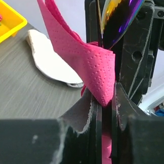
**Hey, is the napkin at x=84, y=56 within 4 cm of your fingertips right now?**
Nope

